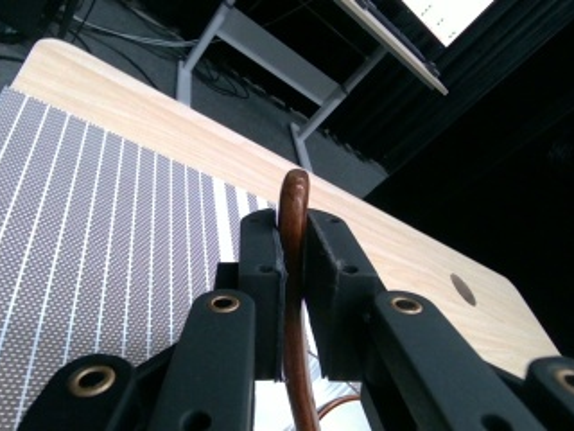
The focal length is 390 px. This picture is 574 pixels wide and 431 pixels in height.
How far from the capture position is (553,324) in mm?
1345

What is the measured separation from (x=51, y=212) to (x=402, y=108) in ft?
8.718

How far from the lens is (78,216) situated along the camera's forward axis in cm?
20.8

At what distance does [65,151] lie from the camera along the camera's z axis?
22.9 cm

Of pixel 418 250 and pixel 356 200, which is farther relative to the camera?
pixel 418 250

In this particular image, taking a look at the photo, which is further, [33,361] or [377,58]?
[377,58]

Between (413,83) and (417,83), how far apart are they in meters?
0.022

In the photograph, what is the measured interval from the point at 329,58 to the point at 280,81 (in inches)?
14.22

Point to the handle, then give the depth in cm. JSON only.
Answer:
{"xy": [293, 234], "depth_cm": 9.7}

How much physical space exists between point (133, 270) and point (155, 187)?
7.2 centimetres

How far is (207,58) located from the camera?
85.37 inches

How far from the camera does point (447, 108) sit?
2586 millimetres

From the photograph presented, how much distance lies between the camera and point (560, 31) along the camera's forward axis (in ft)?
4.438

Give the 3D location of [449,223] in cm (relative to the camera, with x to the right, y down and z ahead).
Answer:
(72.3, 3.6, 180.9)

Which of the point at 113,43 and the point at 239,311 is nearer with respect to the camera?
the point at 239,311

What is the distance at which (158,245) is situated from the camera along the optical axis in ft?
0.770

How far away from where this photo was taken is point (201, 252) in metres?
0.257

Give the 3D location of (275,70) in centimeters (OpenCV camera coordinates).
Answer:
(-6.3, -73.2, 197.5)
